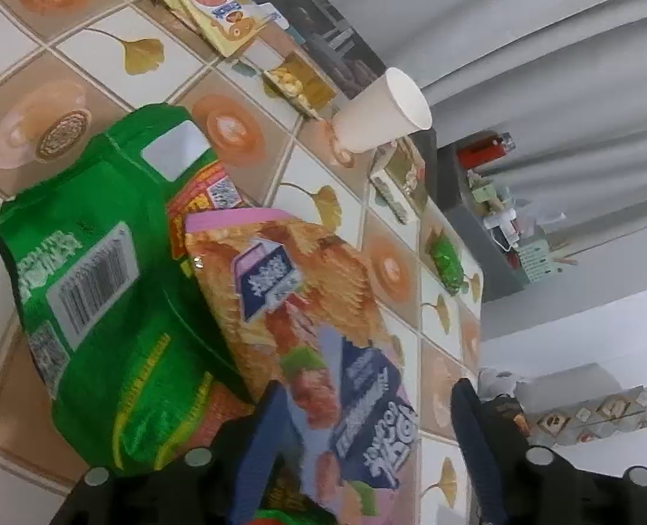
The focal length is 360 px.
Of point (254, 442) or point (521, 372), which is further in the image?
point (521, 372)

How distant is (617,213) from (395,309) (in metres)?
1.502

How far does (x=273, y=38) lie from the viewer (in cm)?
35.2

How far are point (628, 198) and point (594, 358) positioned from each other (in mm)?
810

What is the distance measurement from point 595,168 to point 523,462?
1.471 m

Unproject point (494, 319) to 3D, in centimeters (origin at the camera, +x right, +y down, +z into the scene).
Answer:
(72.1, 23.5, 140.2)

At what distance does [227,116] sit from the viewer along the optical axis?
263 mm

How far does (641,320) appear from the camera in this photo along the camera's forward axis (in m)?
1.085

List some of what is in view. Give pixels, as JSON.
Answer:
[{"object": "green bag", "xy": [96, 289]}, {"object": "pink snack bag", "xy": [309, 336]}]

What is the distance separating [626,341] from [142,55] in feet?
6.231

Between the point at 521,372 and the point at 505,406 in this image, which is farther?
the point at 521,372

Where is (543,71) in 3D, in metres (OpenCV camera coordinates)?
(0.589, -0.565, 0.781)

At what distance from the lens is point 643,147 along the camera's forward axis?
35.58 inches

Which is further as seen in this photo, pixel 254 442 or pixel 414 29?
pixel 414 29

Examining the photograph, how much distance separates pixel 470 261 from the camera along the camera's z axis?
542mm

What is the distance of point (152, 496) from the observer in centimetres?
6.7

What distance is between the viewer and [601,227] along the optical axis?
1237 mm

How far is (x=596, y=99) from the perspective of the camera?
2.762 ft
